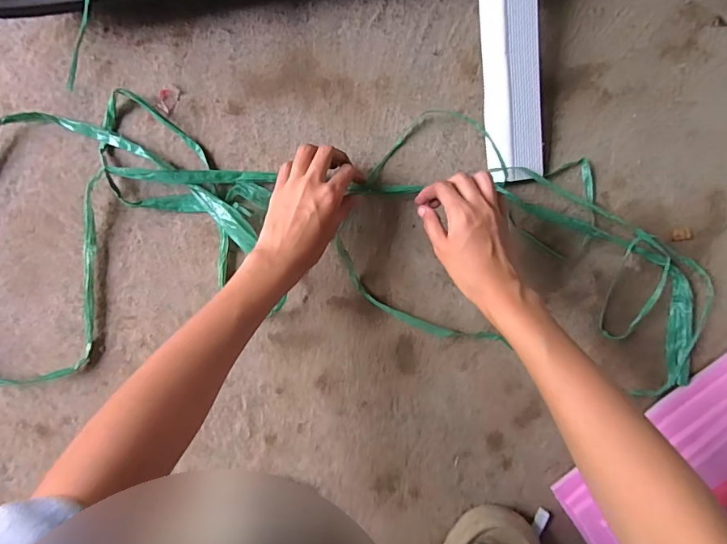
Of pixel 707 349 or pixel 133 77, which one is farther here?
pixel 707 349

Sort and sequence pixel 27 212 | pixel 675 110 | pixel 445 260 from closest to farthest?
pixel 445 260 < pixel 27 212 < pixel 675 110

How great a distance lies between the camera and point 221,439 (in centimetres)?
48.7

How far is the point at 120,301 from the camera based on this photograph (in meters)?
0.465

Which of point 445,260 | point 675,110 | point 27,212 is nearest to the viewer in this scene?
point 445,260

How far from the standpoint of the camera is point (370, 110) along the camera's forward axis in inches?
18.75

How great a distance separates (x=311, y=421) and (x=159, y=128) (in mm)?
345

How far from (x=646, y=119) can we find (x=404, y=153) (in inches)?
11.01

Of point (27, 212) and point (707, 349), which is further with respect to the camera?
point (707, 349)

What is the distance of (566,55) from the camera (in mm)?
495

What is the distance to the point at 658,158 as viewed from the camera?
50.7 centimetres

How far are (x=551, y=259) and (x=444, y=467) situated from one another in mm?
253

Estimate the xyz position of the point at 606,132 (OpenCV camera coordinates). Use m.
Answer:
(0.271, -0.157, 0.500)

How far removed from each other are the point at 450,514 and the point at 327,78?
484mm

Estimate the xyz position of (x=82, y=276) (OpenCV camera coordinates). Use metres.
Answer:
(-0.286, 0.003, 0.458)

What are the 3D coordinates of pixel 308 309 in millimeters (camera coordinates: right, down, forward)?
(-58, 38, 483)

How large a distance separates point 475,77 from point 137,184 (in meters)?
0.378

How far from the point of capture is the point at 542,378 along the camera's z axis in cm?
34.1

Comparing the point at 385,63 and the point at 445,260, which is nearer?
the point at 445,260

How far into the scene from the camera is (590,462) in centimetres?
31.1

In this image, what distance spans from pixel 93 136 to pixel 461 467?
20.32 inches

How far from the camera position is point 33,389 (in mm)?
462

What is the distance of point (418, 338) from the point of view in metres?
0.495
